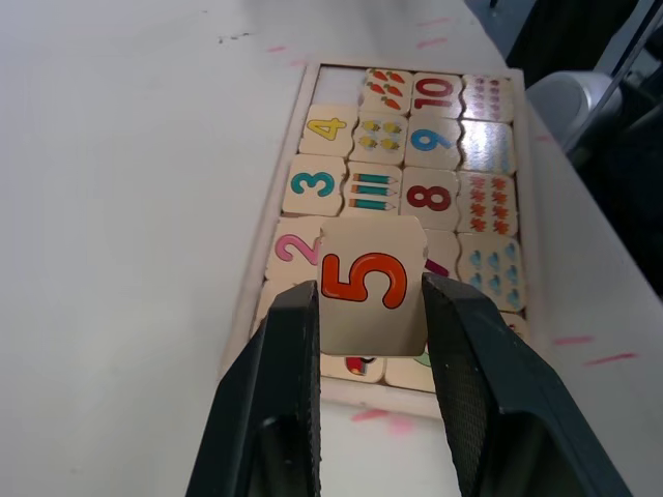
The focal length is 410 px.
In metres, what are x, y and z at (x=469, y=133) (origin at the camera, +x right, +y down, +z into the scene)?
(0.076, -0.061, 0.230)

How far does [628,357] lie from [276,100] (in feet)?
0.735

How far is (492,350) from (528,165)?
0.182 m

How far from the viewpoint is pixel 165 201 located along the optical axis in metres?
0.219

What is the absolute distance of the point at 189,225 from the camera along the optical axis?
210mm

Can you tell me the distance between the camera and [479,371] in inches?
2.52

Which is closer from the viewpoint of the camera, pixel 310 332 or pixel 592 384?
pixel 310 332

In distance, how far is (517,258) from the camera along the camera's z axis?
7.60 inches

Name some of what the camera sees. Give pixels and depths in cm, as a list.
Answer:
- light-wood tile (372,286): 10.0 cm
- puzzle board (301,136): 23.7 cm

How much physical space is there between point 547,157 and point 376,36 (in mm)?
139

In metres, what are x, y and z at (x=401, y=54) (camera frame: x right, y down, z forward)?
(0.045, -0.123, 0.268)

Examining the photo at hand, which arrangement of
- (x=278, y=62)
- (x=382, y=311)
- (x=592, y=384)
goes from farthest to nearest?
1. (x=278, y=62)
2. (x=592, y=384)
3. (x=382, y=311)

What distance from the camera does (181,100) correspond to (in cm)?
25.6

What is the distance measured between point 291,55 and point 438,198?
0.473ft

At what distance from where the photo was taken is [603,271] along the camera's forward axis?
0.190m

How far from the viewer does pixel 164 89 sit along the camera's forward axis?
262 millimetres

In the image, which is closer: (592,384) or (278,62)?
(592,384)

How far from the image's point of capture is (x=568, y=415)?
2.32 inches
